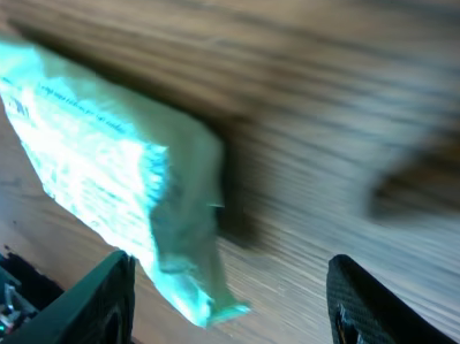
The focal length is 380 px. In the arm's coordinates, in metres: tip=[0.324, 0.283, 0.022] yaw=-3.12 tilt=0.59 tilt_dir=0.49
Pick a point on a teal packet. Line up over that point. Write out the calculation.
Teal packet: pixel (106, 176)
Spot straight below the gripper: (288, 198)
Gap right in the picture ~ -0.049 m
Gap up in the picture ~ 0.006 m
Picture right, in the arm's axes = (cos(yaw), sin(yaw)) = (cos(-3.12), sin(-3.12)) = (-1.000, -0.022)
Picture up, in the arm's axes = (-sin(yaw), cos(yaw)) = (0.022, -1.000)
Move = gap right * picture right + gap up * picture up = -0.049 * (-1.000, -0.022) + 0.006 * (0.022, -1.000) = (0.049, -0.005) m
Goal = tip + move = (0.324, 0.283) + (0.049, -0.005) = (0.373, 0.278) m
Length of the move = sqrt(0.049**2 + (-0.005)**2) = 0.049 m
Lined up before the move (within 0.02 m)? 0.049 >= 0.02, so no
